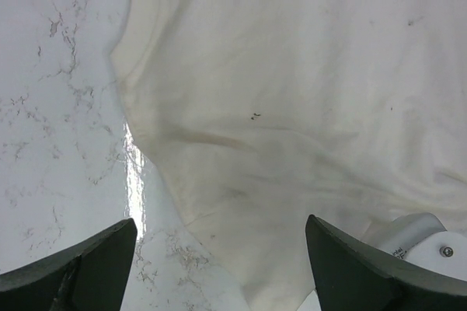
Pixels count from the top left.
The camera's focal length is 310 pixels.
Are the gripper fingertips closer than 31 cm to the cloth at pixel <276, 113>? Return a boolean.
true
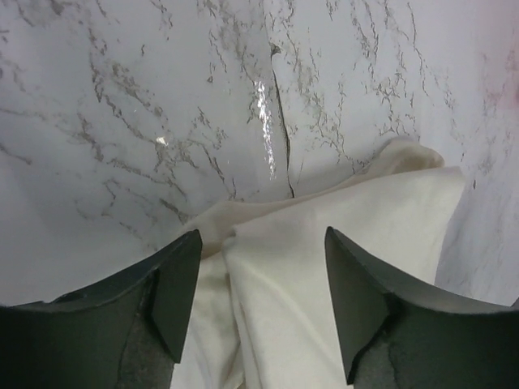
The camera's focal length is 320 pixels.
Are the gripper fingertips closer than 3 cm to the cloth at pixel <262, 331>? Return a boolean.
false
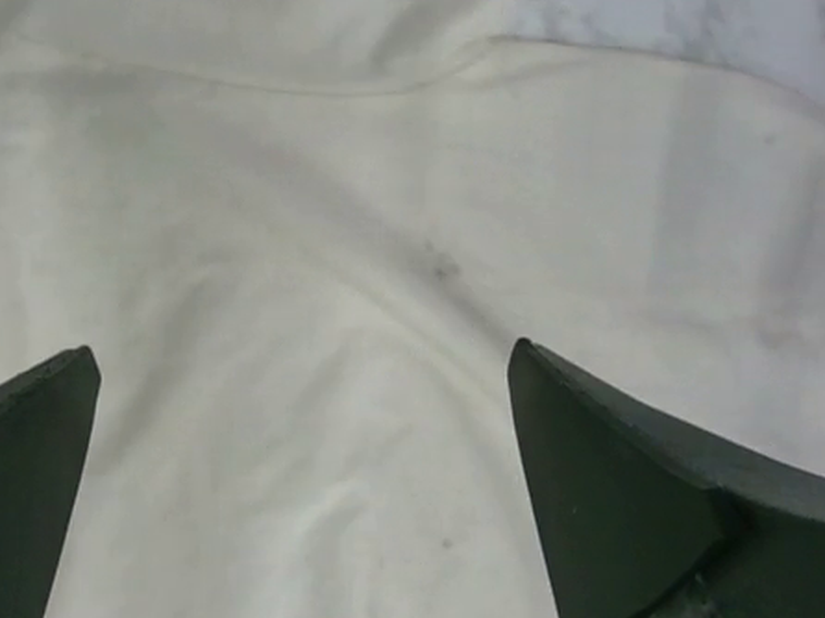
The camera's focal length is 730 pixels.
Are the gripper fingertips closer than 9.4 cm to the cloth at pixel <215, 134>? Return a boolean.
false
